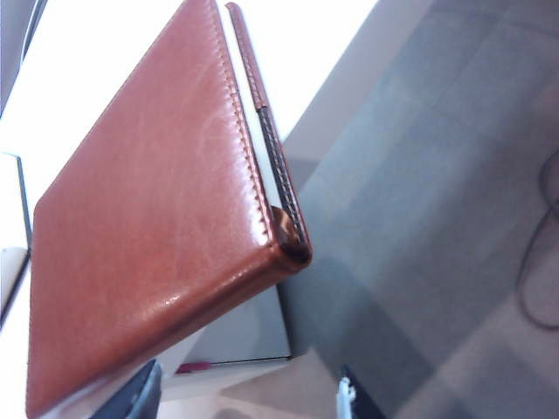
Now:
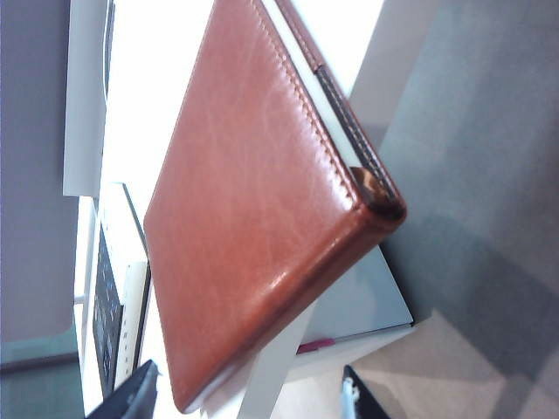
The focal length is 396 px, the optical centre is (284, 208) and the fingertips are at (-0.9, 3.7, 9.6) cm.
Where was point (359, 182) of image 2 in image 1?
[277, 222]
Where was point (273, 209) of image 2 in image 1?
[189, 228]
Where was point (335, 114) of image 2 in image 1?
[268, 154]
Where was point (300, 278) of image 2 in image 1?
[201, 299]
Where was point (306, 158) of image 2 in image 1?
[233, 188]
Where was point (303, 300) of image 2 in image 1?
[199, 321]
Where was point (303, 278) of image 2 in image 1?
[203, 301]
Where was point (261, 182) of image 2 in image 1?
[182, 199]
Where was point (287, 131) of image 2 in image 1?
[221, 158]
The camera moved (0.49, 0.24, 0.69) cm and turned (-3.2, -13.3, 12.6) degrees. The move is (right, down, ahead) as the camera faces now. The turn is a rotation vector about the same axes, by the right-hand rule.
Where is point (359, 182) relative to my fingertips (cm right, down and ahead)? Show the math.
Same point in image 1: (277, 222)
Lens distortion: small, but the shift is too small to rely on once the turn is undone
Estimated depth ≈ 11.3 cm
Right of the camera = (x - centre x) × depth / focal length = (359 - 284) × 11.3 / 396 = 2.1 cm
Down from the camera = (y - centre y) × depth / focal length = (182 - 208) × 11.3 / 396 = -0.7 cm
Offset = (right, down, depth) - fingertips = (2.1, -0.7, 11.3) - (-0.9, 3.7, 9.6) = (3.0, -4.4, 1.7) cm
Would closing now pinch that exact spot? no
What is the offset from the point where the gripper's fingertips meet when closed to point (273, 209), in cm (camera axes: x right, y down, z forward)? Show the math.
Same point in image 1: (189, 228)
Lens distortion: small
With the camera's turn undone = (189, 228) rotated by (3.2, 13.3, -12.6) degrees = (286, 215)
Disparity in x = 286 - 273 = 13 px
Pixels from centre = 286 - 284 = 2 px
Depth = (focal length × move right - pixels from centre × move ahead) / disparity = (396 × 0.49 - 2 × 0.69) / 13 = (194.04 - 1.38) / 13 = 192.66 / 13 = 14.8 cm
Right of the camera = (x - centre x) × depth / focal length = (273 - 284) × 14.8 / 396 = -0.4 cm
Down from the camera = (y - centre y) × depth / focal length = (209 - 208) × 14.8 / 396 = 0.0 cm
Offset = (right, down, depth) - fingertips = (-0.4, 0.0, 14.8) - (-0.9, 3.7, 9.6) = (0.5, -3.7, 5.2) cm
Would closing now pinch that exact spot? no
